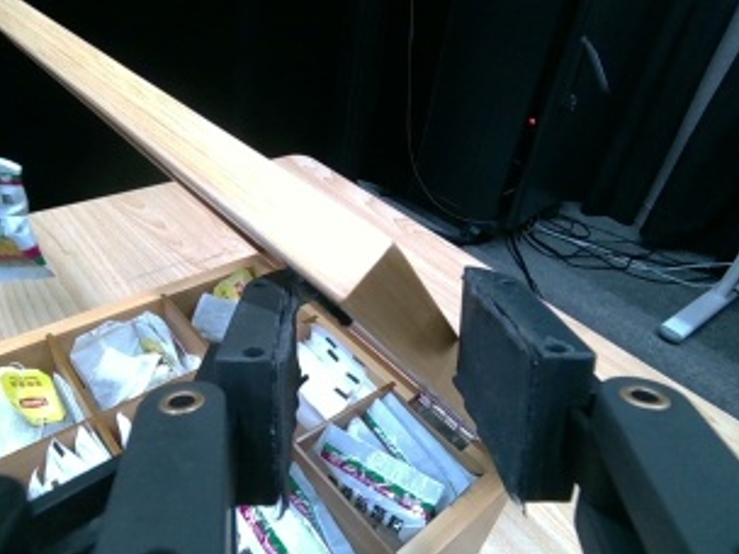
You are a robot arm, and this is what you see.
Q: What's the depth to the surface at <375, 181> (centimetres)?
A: 188.8
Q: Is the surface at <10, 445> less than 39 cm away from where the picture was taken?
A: Yes
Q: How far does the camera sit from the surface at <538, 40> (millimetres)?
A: 1444
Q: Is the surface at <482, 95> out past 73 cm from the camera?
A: Yes
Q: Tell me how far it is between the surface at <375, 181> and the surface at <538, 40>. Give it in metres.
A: 0.688
